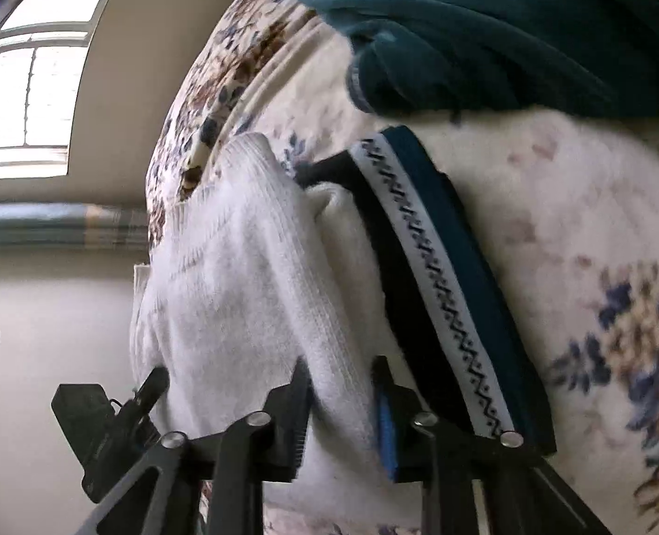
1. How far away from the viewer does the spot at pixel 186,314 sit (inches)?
The camera is 6.2 inches from the spot at pixel 186,314.
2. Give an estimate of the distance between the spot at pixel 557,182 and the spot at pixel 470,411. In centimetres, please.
Straight line: 12.3 centimetres.
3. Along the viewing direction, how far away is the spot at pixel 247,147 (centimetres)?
It's about 14.0 centimetres away.
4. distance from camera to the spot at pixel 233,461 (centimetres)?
Roughly 5.8 centimetres from the viewpoint.
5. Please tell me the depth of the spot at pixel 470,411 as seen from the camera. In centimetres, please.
Approximately 10.8 centimetres.
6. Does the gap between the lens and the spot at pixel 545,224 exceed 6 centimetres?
yes
